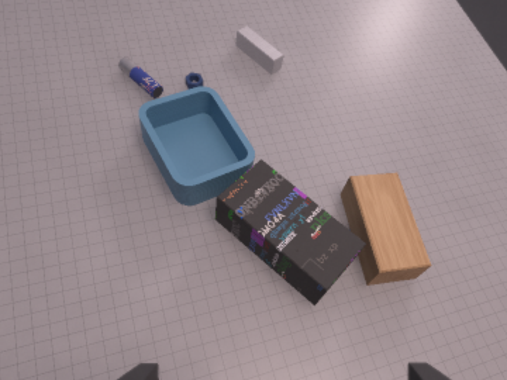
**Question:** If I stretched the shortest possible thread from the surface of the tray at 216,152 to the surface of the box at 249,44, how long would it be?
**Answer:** 3.4 inches

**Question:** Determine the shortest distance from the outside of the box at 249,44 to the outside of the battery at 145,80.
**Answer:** 4.2 inches

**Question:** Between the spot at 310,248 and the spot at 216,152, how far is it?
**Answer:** 5.5 inches

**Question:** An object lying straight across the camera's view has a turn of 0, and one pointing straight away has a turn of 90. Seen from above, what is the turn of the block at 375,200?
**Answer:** 81 deg

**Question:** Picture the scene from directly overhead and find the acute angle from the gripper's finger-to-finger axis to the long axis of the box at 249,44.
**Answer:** 43 deg

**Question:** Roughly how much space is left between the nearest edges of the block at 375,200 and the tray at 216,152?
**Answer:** 3.4 inches

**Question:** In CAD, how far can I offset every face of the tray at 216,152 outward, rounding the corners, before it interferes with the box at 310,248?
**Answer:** 0.2 inches

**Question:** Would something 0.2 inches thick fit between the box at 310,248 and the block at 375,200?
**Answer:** Yes

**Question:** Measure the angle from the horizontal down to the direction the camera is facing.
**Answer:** 57 deg

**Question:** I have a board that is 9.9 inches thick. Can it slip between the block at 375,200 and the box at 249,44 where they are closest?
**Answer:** No

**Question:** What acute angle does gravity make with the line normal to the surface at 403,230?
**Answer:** 0 deg

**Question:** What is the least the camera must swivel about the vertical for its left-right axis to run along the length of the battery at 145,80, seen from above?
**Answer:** 44 deg

